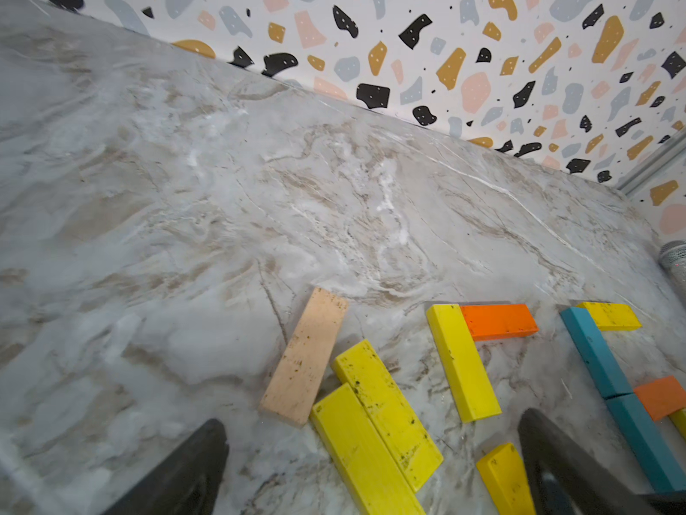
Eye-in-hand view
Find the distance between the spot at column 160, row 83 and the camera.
roughly 12.9 in
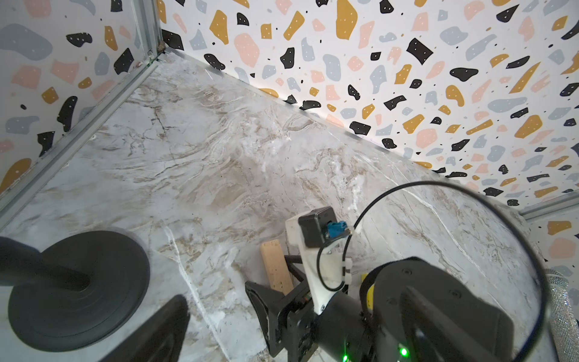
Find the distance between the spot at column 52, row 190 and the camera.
roughly 10.2 in
